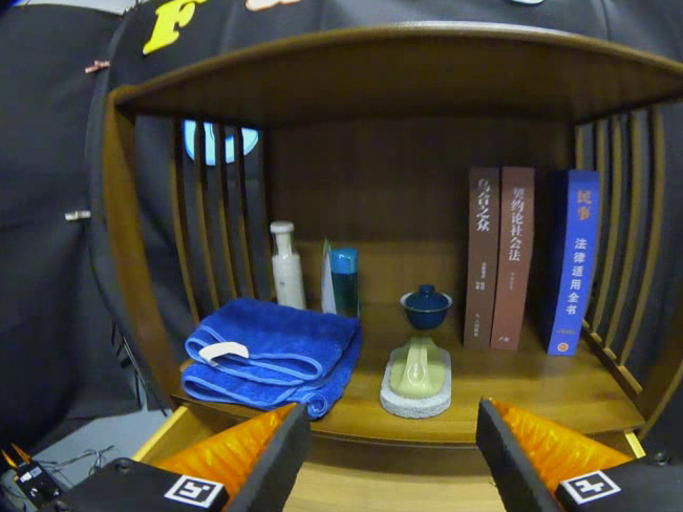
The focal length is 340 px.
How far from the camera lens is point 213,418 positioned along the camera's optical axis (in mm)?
364

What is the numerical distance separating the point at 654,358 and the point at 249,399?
980 mm

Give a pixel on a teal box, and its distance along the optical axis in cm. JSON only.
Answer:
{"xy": [344, 280], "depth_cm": 46.9}

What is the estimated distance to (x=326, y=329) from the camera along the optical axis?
1.260ft

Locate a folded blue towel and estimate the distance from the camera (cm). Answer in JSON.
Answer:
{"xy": [272, 358], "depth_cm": 33.4}

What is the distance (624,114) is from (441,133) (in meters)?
0.284

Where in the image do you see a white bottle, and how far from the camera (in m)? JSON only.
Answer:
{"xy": [285, 263], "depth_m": 0.492}

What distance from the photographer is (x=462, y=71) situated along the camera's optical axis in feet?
0.831

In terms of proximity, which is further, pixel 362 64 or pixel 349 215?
pixel 349 215

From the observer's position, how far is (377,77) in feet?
0.937

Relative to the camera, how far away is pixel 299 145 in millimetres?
560

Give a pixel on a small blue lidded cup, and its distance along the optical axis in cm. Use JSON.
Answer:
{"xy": [427, 305], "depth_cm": 46.4}

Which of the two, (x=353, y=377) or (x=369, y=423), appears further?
(x=353, y=377)

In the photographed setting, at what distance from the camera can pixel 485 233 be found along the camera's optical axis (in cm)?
36.7

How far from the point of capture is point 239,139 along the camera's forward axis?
48.8 cm

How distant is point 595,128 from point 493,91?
6.90 inches

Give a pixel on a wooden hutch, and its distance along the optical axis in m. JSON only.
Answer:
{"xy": [407, 75], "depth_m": 0.275}

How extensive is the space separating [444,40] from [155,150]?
105.5 cm

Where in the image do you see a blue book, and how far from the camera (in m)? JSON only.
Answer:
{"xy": [574, 263], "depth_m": 0.323}

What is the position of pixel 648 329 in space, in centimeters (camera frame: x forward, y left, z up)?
(62.5, -81.5, -22.3)

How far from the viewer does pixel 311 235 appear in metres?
0.601

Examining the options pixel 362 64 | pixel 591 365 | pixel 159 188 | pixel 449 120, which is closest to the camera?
pixel 362 64

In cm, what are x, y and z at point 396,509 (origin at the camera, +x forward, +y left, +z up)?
(26.2, -4.3, -30.5)
